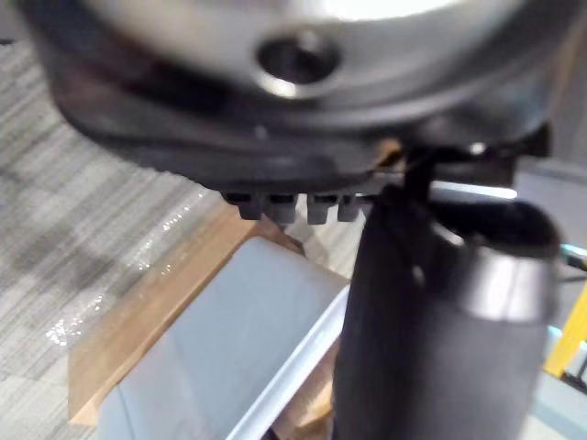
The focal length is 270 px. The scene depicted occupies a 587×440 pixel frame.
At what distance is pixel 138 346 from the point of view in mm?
591

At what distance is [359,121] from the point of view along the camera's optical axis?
0.153 feet

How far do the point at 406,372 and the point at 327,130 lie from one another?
0.048 meters

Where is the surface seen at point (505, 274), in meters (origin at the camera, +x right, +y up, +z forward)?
(0.032, -0.006, 0.044)

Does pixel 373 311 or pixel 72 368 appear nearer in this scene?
pixel 373 311

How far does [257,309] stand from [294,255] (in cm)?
11.2

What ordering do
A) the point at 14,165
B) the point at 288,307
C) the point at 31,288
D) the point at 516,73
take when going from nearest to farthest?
the point at 516,73 → the point at 288,307 → the point at 14,165 → the point at 31,288

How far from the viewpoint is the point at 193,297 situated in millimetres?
602

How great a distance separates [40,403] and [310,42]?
3.525 feet

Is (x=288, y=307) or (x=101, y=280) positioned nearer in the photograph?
(x=288, y=307)

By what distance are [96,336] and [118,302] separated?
0.095 m

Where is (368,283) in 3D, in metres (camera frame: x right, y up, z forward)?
(0.014, -0.011, 0.063)

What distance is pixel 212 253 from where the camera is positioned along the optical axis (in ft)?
2.092

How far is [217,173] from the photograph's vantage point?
60 millimetres

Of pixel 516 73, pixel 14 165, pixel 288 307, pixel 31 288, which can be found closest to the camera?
pixel 516 73

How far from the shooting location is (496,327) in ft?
0.148

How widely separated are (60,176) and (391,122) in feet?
2.415

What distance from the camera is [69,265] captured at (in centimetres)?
63.1

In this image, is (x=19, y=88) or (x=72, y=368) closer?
(x=19, y=88)

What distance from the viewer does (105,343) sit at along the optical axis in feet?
2.172

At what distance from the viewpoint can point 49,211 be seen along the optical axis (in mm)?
571

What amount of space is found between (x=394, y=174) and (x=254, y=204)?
0.064m

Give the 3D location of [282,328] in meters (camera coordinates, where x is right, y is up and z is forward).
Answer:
(-0.033, -0.136, 0.403)
